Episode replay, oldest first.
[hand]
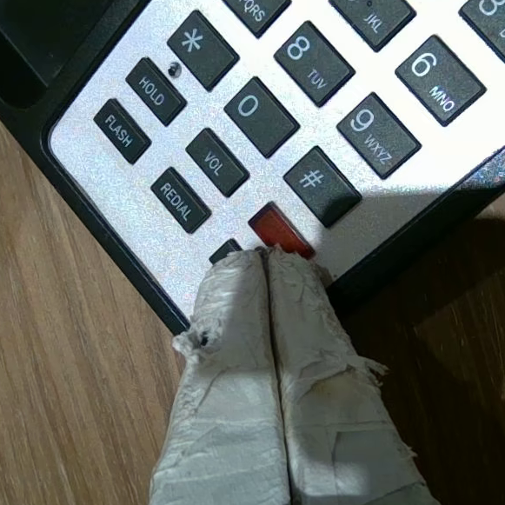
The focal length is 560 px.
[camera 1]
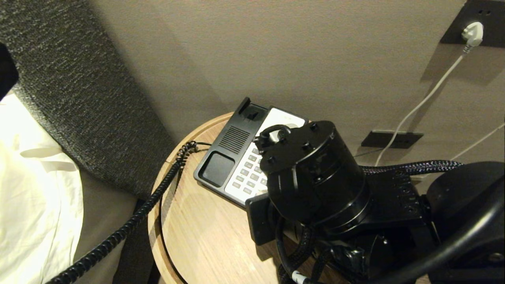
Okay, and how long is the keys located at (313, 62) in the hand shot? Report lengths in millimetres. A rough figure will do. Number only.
15
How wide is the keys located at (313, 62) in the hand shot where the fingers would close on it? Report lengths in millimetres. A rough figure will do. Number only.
10
